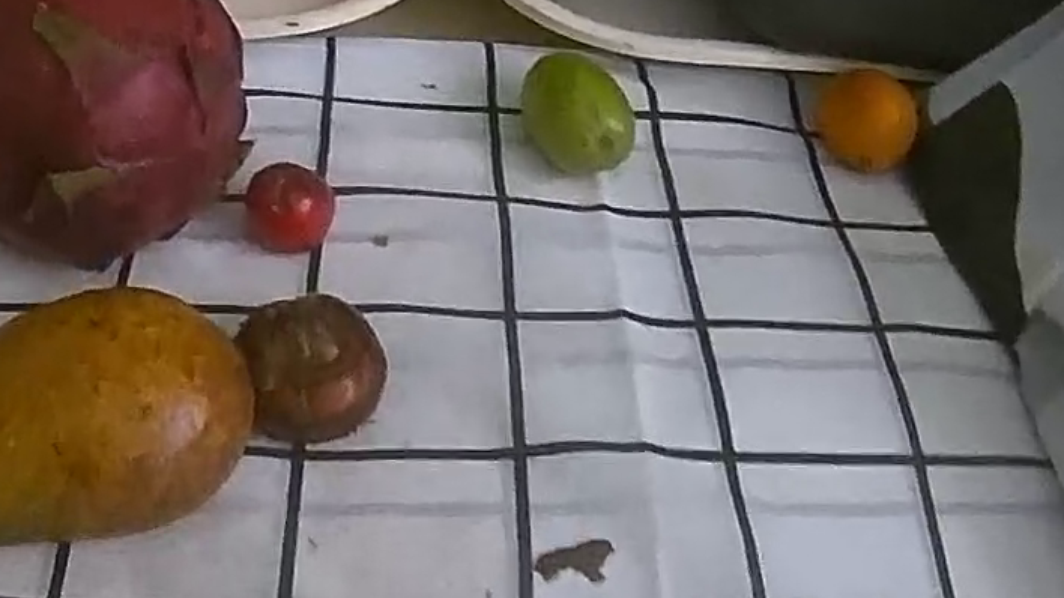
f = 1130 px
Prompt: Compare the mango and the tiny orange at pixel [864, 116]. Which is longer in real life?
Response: the mango

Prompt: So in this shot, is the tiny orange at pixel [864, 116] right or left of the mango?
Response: right

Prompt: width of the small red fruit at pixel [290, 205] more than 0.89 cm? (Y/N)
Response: Y

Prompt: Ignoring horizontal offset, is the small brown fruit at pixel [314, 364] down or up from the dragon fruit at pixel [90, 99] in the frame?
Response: down

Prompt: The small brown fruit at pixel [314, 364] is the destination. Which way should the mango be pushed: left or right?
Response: right

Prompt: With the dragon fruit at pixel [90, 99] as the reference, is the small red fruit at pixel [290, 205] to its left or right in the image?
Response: right

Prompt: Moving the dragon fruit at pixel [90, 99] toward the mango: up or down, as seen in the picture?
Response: down

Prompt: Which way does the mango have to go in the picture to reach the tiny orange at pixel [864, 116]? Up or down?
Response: up

